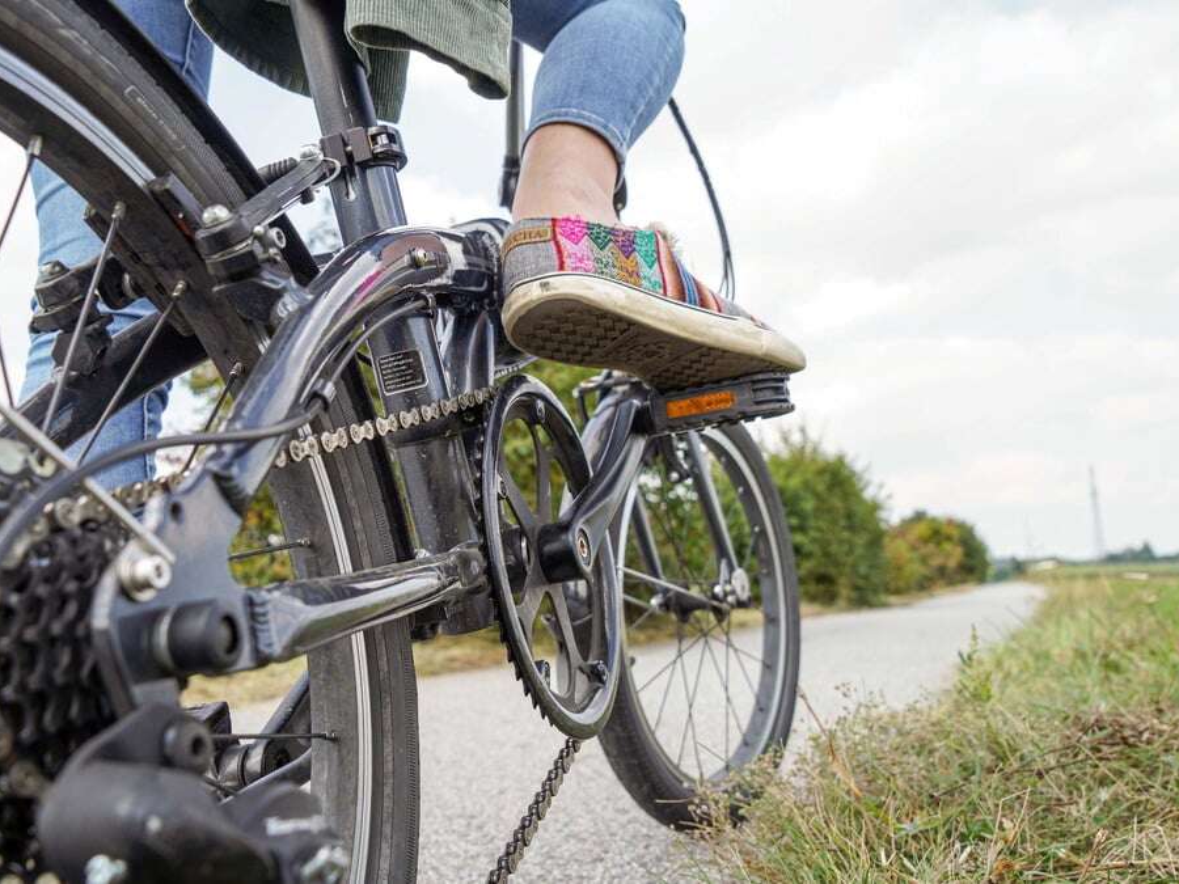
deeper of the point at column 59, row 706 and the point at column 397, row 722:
The point at column 397, row 722.
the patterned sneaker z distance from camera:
0.791 m.
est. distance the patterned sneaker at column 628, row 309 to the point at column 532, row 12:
0.253 m.
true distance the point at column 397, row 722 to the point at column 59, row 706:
0.270 m.
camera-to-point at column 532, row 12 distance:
0.925 m.
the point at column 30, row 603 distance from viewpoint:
0.512 m.
